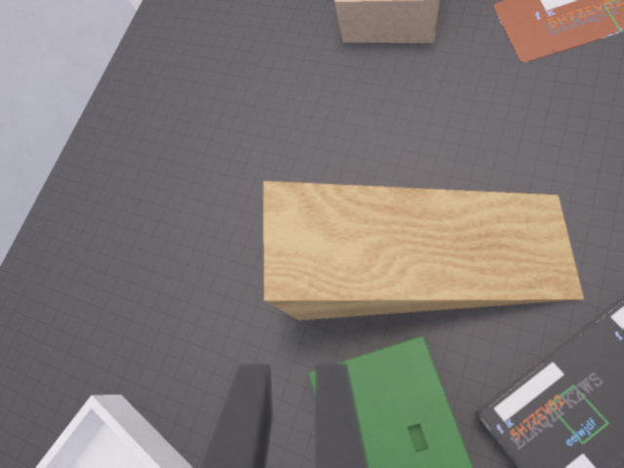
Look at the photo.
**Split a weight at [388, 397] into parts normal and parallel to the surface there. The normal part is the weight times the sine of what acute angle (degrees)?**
90°

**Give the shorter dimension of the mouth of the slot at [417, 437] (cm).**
0.7 cm

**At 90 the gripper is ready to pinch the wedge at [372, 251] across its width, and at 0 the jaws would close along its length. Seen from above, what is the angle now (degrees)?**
2°

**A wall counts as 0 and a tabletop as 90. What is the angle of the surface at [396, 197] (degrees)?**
67°

